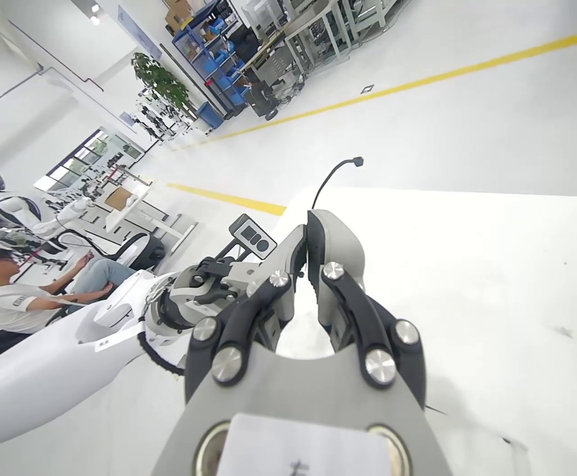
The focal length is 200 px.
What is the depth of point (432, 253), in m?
0.31
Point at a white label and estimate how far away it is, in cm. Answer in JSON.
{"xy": [261, 445], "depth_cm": 4.4}
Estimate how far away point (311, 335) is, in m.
0.35
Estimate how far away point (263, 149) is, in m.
2.74
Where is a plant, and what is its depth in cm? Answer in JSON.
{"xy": [149, 70], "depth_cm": 400.0}
